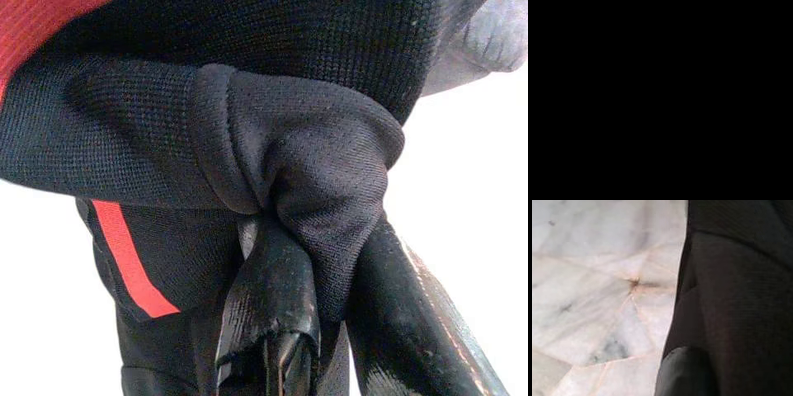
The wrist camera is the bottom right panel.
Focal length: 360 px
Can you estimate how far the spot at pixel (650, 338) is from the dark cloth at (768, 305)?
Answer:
90.3 cm
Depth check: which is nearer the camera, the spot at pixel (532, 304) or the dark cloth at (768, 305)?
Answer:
the dark cloth at (768, 305)
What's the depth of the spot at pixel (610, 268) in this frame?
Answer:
113.6 cm
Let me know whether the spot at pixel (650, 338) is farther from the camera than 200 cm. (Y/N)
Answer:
N
